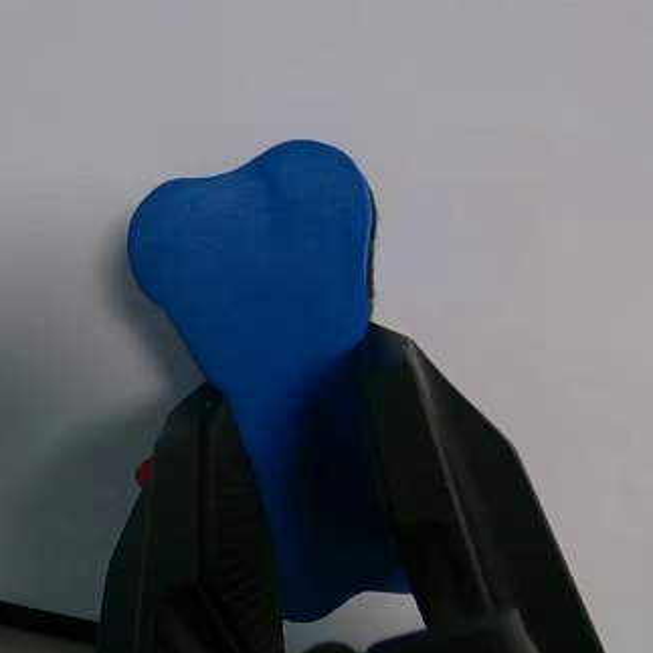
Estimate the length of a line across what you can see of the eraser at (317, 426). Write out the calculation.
Physical size ≈ 7.4 cm
Edge pixels: (231, 171), (372, 588)
Size in pixels = √((372 - 231)² + (588 - 171)²) = 440 px
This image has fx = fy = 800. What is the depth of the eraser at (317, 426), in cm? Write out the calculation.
Depth = focal length × physical size / size in pixels = 800 × 7.4 / 440 = 13.5 cm
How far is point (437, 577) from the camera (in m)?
0.083
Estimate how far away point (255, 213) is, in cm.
12.5
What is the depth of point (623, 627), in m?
0.160
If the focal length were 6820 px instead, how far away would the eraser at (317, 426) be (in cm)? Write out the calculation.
Depth = focal length × physical size / size in pixels = 6820 × 7.4 / 440 = 114.7 cm
